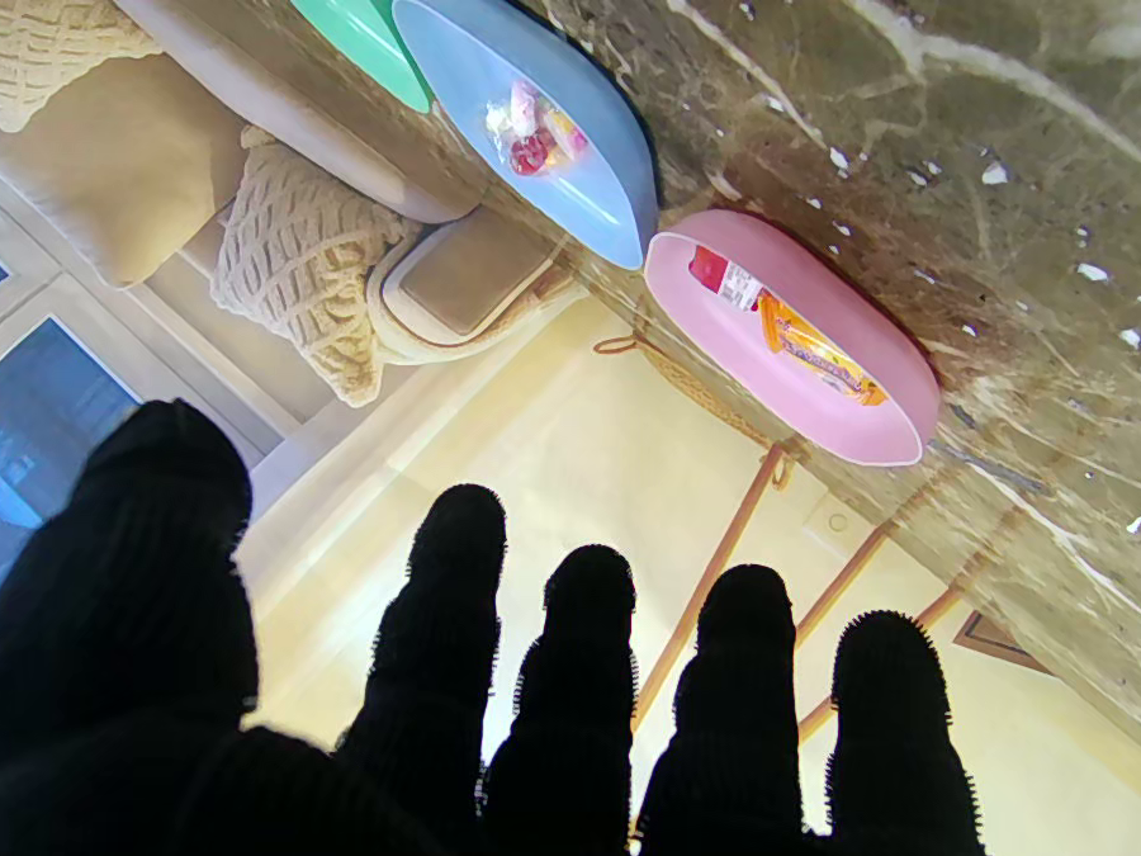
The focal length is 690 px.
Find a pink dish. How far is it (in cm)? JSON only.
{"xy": [879, 435], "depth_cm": 29.1}
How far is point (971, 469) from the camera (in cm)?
29.7
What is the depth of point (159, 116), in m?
0.677
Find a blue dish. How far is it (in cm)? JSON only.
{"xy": [478, 46], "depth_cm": 24.2}
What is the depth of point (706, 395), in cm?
60.3
